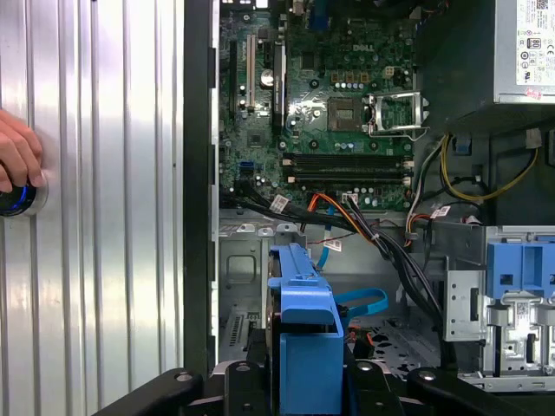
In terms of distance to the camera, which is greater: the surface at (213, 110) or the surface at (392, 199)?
The surface at (392, 199).
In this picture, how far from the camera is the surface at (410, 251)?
42.1 cm.
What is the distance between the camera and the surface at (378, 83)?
42.6 cm.
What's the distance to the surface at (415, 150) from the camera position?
44.0 cm.
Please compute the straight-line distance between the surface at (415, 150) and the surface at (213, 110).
28.4 cm.
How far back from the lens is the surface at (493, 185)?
43.7 cm.
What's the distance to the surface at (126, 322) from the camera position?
43.9 cm.
